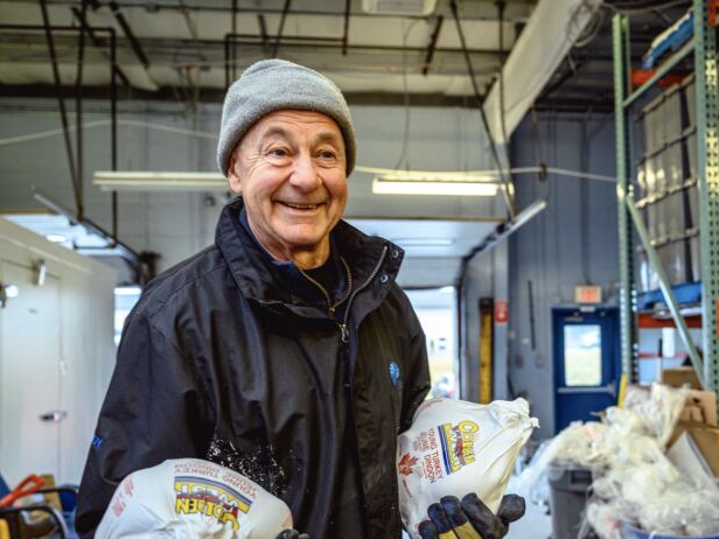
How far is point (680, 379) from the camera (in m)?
4.13
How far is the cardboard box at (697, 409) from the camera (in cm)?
314.1
